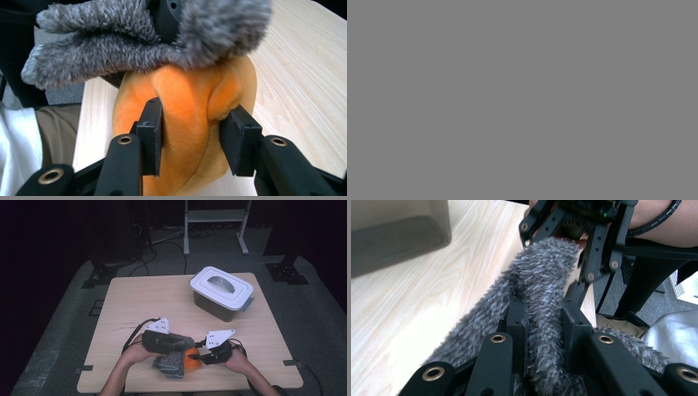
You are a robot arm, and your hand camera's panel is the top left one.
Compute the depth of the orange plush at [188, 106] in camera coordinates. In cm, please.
8.3 centimetres
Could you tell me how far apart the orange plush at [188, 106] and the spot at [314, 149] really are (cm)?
20.8 centimetres
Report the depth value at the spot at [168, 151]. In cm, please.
8.7 centimetres
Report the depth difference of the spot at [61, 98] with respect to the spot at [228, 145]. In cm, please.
94.4 centimetres
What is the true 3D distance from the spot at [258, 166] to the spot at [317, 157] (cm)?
18.9 centimetres
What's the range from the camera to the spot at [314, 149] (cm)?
20.6 centimetres
